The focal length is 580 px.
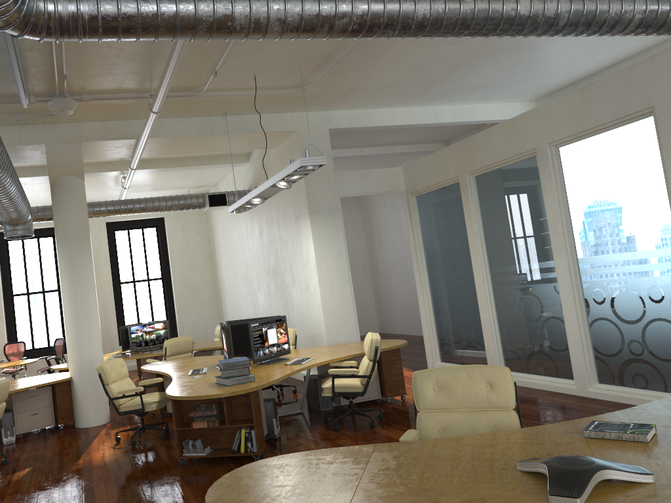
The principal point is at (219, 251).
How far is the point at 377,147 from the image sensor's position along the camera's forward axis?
41.6 feet

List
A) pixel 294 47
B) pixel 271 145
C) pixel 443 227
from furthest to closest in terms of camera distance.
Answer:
1. pixel 271 145
2. pixel 443 227
3. pixel 294 47

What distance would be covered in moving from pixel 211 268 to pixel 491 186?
903cm

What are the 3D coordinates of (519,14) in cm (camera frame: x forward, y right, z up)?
(433, 224, 176)

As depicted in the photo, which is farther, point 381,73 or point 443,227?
point 443,227

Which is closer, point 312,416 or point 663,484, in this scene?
point 663,484

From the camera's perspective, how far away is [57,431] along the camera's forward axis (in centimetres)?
837

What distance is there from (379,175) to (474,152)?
1.83 m

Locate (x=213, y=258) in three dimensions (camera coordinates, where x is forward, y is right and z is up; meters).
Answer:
(15.82, -0.17, -0.19)

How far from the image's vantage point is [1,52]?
6024mm

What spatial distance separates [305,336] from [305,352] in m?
2.01

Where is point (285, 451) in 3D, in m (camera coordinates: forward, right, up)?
(5.93, 0.67, -2.04)

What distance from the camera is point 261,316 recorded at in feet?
39.9

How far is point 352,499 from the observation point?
2477 millimetres

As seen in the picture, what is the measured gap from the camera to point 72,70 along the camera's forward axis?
670cm

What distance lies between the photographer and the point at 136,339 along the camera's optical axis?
37.1 ft

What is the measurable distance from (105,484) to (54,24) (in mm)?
4146

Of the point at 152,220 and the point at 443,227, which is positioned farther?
the point at 152,220

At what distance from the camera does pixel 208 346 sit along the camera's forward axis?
10776 millimetres

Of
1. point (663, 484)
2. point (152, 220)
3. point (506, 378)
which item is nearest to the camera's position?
point (663, 484)

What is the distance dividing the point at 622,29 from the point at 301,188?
5.18 metres

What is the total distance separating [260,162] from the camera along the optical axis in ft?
37.0

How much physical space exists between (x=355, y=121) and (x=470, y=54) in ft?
7.25
